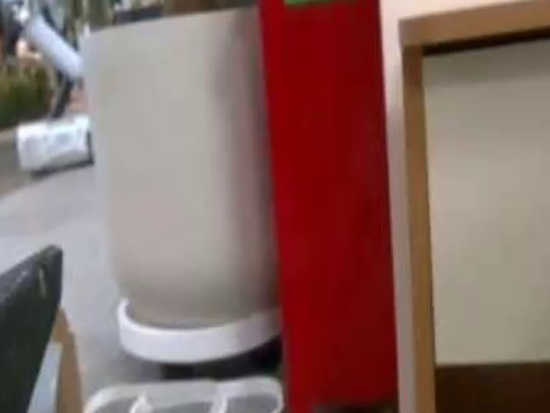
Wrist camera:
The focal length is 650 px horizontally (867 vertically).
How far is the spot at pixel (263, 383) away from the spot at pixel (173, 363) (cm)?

My estimate is 17.7 centimetres.

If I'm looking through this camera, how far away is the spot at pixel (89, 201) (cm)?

309.0 centimetres, roughly.

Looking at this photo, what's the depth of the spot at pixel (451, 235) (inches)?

I'd say 15.3 inches.

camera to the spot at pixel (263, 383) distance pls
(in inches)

The camera is 42.3 inches from the spot at pixel (263, 383).

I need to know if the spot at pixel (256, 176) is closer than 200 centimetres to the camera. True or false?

True.

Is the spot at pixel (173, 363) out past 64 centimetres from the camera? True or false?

True.

